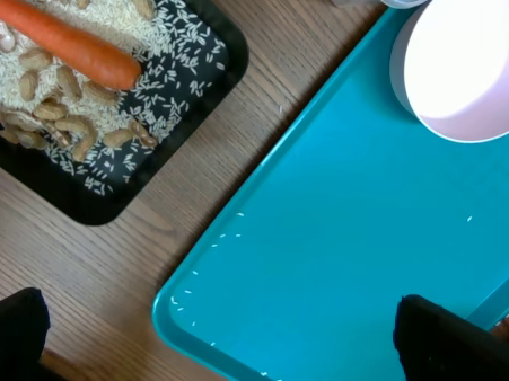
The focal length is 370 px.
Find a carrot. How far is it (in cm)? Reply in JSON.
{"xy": [89, 54], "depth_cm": 25.6}
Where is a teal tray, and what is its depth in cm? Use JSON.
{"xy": [380, 212], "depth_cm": 33.8}
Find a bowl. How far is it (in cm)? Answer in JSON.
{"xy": [483, 44], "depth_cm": 28.5}
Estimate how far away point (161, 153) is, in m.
0.305
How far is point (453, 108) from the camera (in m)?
0.299
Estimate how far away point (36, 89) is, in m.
0.278
